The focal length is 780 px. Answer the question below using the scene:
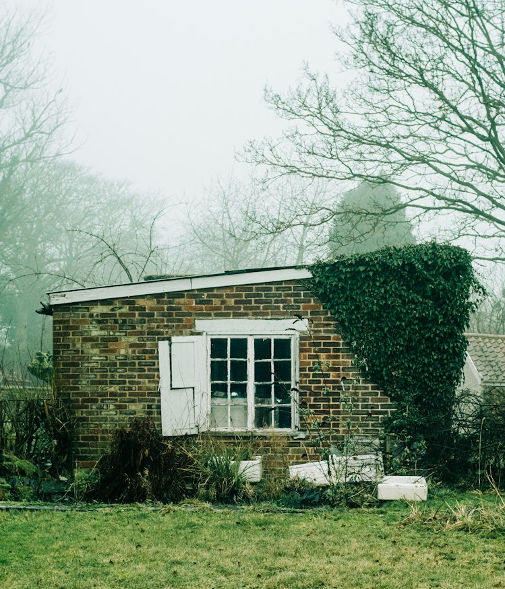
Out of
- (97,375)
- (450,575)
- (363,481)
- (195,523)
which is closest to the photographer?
(450,575)

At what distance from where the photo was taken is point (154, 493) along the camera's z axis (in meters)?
10.0

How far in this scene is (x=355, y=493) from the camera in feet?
32.6

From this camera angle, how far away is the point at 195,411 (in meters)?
11.7

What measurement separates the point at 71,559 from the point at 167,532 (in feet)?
4.73

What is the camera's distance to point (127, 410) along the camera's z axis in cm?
1194

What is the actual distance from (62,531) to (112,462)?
2159 millimetres

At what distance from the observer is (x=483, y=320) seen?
3629 cm

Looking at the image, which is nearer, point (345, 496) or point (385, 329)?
point (345, 496)

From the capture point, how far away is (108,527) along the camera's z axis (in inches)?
331

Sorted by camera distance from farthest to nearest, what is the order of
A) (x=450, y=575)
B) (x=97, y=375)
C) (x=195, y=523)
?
1. (x=97, y=375)
2. (x=195, y=523)
3. (x=450, y=575)

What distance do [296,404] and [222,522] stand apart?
340cm

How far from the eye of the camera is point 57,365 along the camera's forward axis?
39.8 feet

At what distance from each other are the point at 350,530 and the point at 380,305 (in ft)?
15.0

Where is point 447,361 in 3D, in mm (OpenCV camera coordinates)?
(3020, 1035, 12046)

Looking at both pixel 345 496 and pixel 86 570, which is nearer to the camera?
pixel 86 570

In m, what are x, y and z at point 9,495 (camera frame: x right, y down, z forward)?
(-3.22, 2.66, 10.32)

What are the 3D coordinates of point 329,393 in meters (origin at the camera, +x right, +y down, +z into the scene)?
(1.17, 1.51, 11.83)

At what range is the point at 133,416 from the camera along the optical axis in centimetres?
1192

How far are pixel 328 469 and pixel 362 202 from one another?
108 ft

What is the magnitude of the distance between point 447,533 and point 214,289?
18.2ft

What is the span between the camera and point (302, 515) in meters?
9.11
